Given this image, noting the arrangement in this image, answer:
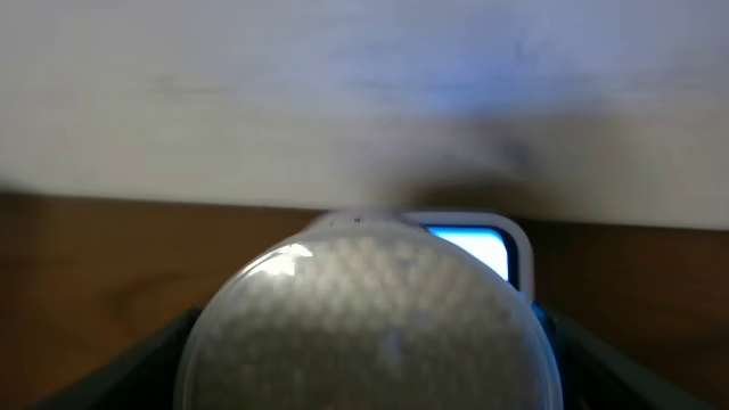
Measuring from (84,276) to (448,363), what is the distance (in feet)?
1.324

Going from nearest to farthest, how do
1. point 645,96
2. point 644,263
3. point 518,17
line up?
1. point 518,17
2. point 645,96
3. point 644,263

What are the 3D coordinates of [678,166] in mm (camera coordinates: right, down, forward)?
(193, -22, 222)

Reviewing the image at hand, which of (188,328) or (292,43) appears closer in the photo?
(188,328)

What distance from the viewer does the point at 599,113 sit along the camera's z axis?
195mm

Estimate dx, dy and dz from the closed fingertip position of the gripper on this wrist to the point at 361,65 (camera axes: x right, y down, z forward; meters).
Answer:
(0.000, -0.107, 0.099)

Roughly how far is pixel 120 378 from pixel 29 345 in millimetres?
383

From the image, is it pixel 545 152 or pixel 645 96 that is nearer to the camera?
pixel 645 96

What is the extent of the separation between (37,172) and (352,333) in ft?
1.498

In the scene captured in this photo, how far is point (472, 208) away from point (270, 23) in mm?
205

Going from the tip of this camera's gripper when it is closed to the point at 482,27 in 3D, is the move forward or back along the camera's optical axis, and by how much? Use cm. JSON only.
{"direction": "forward", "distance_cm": 6.9}

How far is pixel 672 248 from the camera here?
27.1 cm

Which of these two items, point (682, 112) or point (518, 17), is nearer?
point (518, 17)

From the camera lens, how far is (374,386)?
0.071 m

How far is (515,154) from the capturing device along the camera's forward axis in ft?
0.771

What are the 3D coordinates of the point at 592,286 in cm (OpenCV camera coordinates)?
(17.0, 6.1, 26.9)

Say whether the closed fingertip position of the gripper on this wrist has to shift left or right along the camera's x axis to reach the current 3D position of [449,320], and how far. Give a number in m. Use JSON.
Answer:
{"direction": "right", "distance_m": 0.017}

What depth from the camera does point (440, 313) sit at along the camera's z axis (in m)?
0.071

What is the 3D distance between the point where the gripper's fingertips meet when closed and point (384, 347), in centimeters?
2.5

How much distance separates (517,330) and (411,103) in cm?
16.3

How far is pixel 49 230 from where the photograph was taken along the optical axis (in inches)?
15.46

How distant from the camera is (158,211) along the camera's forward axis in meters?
0.378

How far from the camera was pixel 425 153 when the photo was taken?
0.250 metres

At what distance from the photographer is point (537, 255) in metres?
0.286

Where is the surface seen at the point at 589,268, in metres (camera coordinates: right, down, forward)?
(0.171, 0.049, 0.275)

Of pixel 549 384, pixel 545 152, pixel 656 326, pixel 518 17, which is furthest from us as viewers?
pixel 656 326

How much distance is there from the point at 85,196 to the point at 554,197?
470 millimetres
